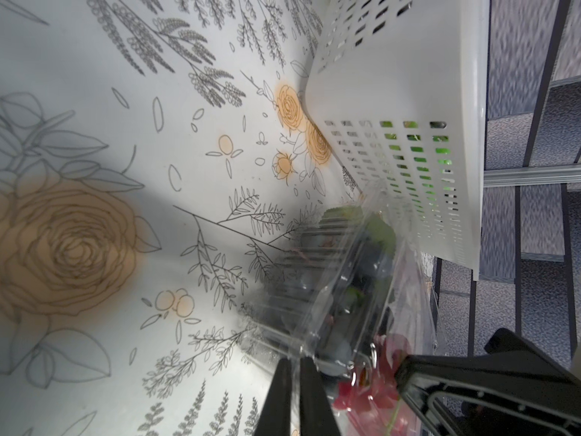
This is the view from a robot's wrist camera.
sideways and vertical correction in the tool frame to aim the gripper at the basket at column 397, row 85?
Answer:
2.0in right, 3.5in up
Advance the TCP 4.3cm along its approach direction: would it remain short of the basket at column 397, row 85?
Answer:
yes
